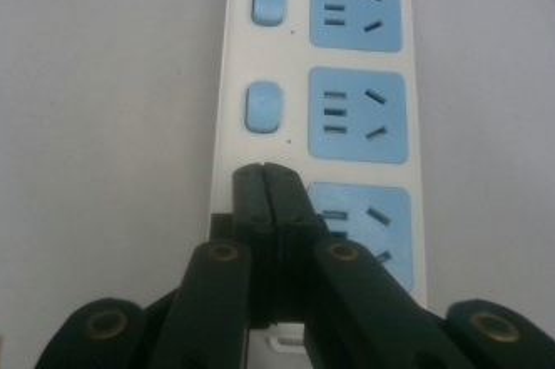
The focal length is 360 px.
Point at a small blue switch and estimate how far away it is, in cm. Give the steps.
Pixel: (263, 97)
Edges: (264, 82), (264, 132)
Size in pixels = 132 − 82 = 50 px
Actual size ≈ 1.8 cm
Distance from the camera = focal length × actual size ÷ size in pixels = 360 × 1.8 ÷ 50 = 13.0 cm
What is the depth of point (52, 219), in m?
0.145
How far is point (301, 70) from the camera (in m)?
0.130
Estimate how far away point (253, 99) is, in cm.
12.5
